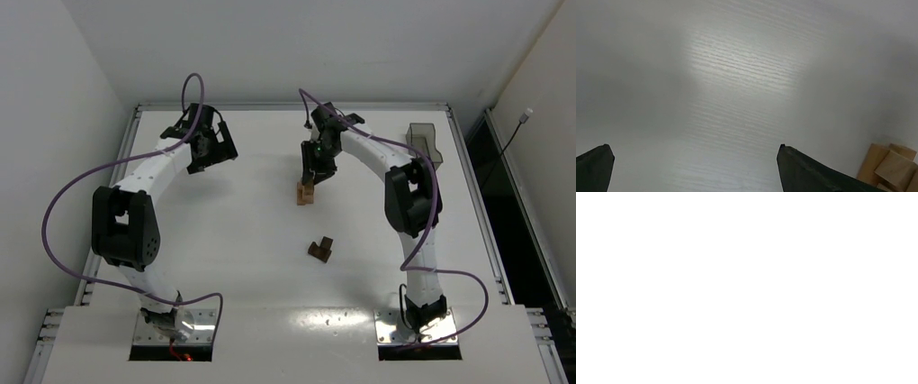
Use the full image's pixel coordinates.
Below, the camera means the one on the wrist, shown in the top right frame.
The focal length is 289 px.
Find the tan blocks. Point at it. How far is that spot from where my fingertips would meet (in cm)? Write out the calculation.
Where the fingertips would meet: at (693, 152), depth ~ 14.9 cm
Tan blocks: at (898, 171), depth ~ 29.2 cm
Ahead = object depth - fingertip depth = 29.2 - 14.9 = 14.3 cm
Right of the fingertips ~ 20.4 cm
Down from the fingertips ~ 3.8 cm
Total distance = sqrt(ahead**2 + right**2 + down**2) = sqrt(14.3**2 + 20.4**2 + 3.8**2) = 25.2 cm
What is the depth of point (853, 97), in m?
0.30
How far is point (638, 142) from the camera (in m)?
0.27
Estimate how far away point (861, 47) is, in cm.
28.2
